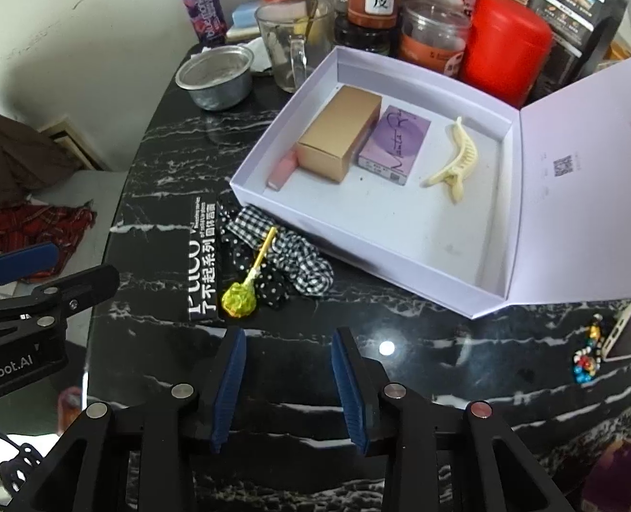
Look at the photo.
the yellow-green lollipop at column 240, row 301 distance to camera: 8.4 in.
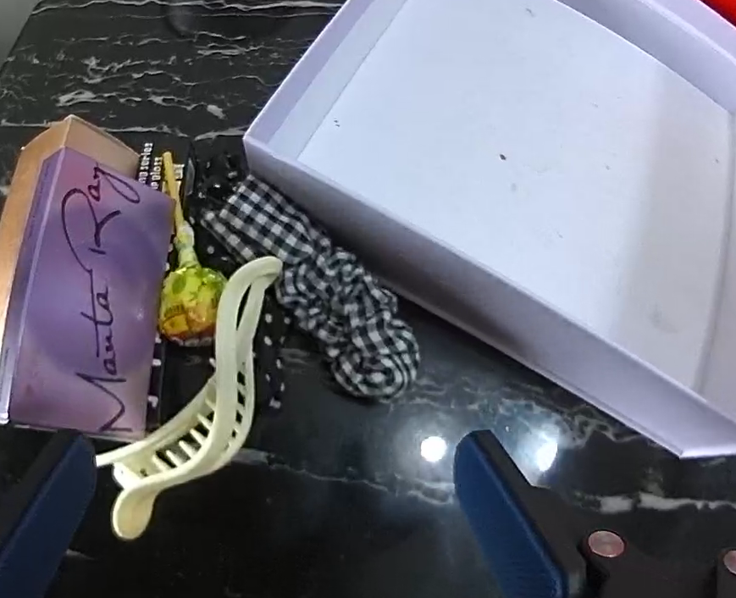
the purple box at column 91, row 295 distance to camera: 5.7 in.
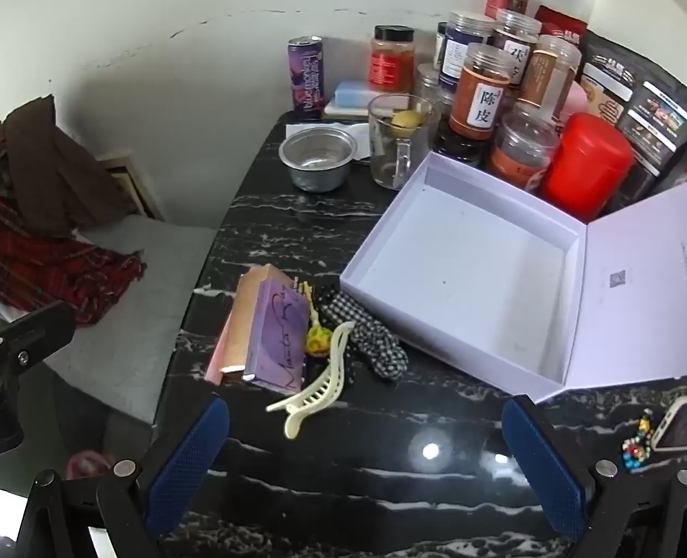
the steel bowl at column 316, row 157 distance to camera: 17.8 in.
